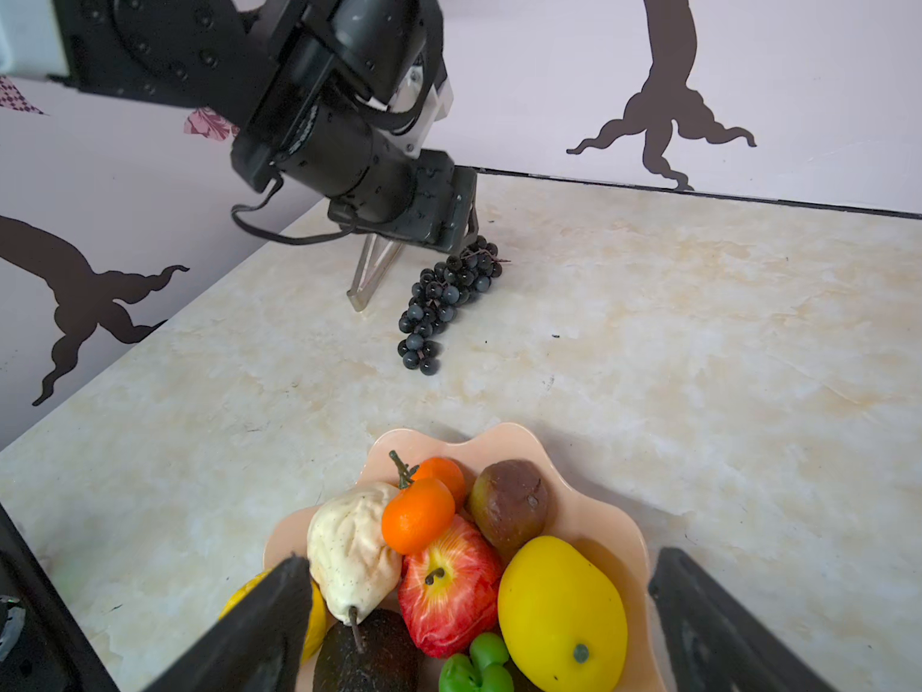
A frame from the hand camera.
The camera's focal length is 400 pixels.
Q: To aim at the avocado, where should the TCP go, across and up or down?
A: Along its own axes, the gripper should go toward the avocado by 5.4 centimetres to the left and 14.0 centimetres down.
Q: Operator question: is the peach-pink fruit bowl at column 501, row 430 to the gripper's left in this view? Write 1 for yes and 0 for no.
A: 0
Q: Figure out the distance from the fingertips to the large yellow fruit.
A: Measured from the fingertips, the large yellow fruit is 12.0 centimetres away.
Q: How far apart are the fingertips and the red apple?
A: Measured at the fingertips, my distance to the red apple is 15.5 centimetres.
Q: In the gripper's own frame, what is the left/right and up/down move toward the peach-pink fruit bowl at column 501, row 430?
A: The alignment correction needed for the peach-pink fruit bowl at column 501, row 430 in the gripper's own frame is 1.8 centimetres to the right and 9.8 centimetres down.
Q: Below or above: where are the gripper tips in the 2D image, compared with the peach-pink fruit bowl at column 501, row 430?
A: In the 2D image, the gripper tips are below the peach-pink fruit bowl at column 501, row 430.
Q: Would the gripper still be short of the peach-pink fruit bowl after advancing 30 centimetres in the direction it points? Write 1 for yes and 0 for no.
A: 0
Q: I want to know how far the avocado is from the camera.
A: The image puts the avocado at a depth of 20.1 centimetres.
